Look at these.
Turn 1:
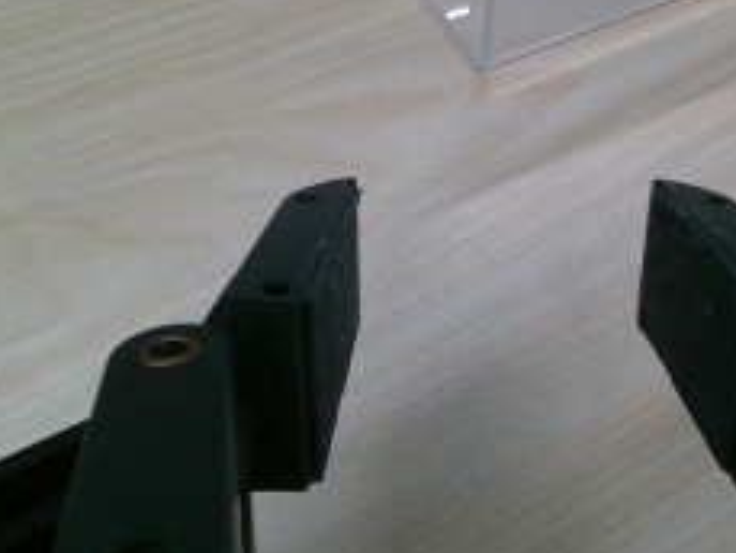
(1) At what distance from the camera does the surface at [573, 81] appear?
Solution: Roughly 16.9 cm
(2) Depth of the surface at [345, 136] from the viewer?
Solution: Roughly 16.4 cm
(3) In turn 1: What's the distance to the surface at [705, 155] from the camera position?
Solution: Roughly 15.5 cm
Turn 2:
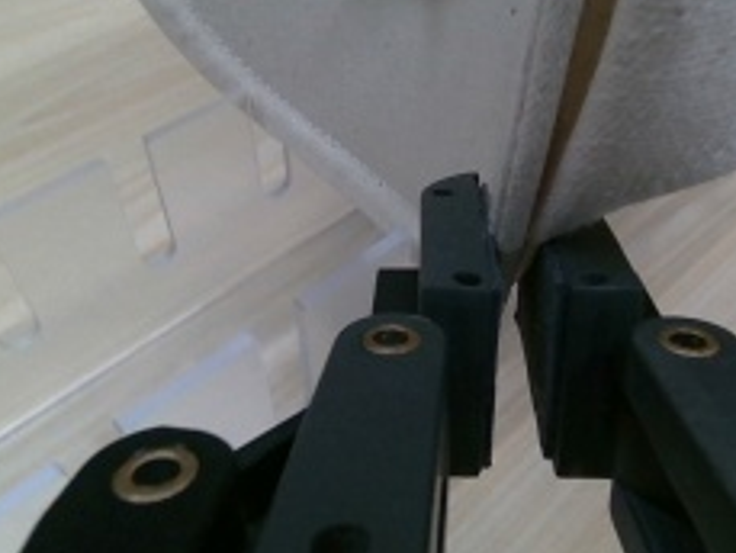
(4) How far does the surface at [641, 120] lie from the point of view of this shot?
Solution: Roughly 8.5 cm
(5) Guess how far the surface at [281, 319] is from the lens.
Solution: Roughly 22.3 cm
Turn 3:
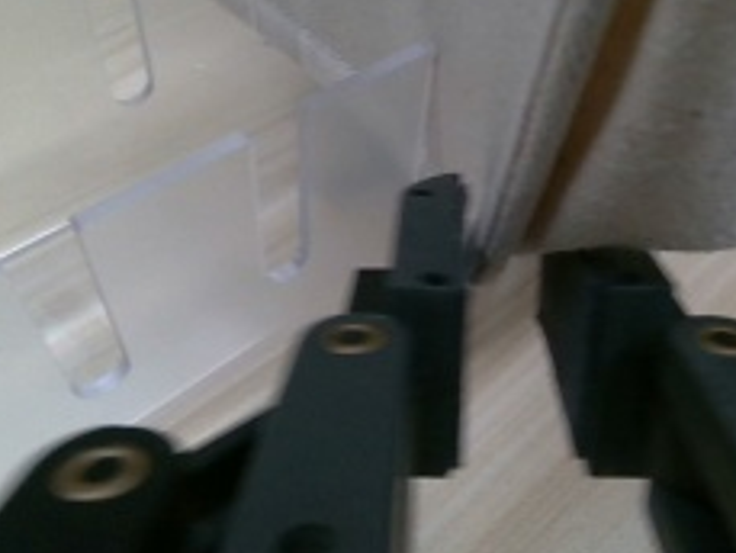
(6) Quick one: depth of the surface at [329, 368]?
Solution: Roughly 7.3 cm
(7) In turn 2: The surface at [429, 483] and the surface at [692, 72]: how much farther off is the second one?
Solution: Roughly 2.4 cm
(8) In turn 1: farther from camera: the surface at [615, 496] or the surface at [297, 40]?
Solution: The surface at [297, 40]
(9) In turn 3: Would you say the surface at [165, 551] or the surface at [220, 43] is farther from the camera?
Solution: The surface at [220, 43]
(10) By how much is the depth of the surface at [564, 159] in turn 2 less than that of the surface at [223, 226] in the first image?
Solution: 6.6 cm
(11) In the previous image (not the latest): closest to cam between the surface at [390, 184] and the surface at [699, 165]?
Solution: The surface at [699, 165]
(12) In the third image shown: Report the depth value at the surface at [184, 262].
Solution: Roughly 12.5 cm
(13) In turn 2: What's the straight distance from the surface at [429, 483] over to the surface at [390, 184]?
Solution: Roughly 12.0 cm
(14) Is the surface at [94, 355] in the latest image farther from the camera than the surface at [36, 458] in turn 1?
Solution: Yes
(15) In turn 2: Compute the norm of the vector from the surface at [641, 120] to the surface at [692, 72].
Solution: Roughly 0.9 cm
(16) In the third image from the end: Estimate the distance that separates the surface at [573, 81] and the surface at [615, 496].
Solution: Roughly 10.0 cm
